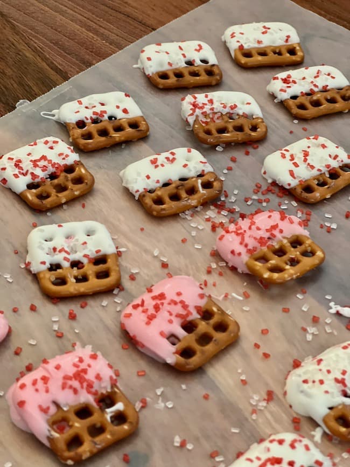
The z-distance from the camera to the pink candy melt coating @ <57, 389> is 276 mm.
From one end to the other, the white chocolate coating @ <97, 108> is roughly 34 mm.
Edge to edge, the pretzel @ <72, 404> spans 32 mm.
